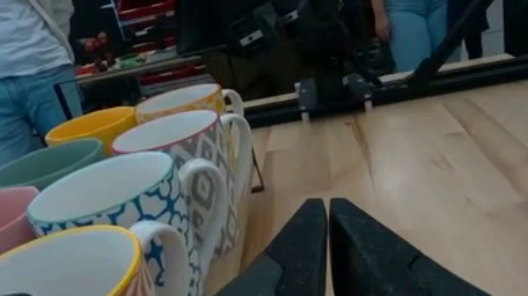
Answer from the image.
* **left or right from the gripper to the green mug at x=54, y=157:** Left.
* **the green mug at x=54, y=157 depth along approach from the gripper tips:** 10.2 in.
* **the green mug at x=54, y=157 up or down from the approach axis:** Down.
